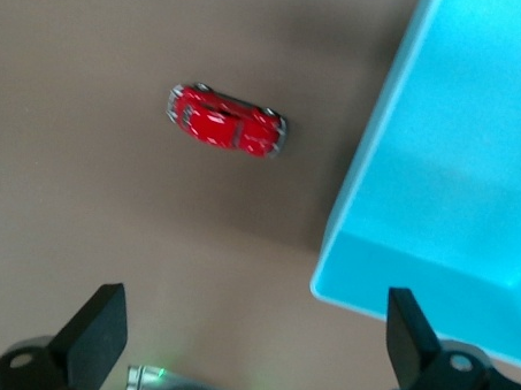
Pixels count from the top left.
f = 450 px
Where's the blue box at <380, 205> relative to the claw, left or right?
Right

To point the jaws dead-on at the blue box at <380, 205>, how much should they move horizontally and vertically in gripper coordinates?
10.9 cm right / 4.9 cm down

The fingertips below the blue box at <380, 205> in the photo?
Yes

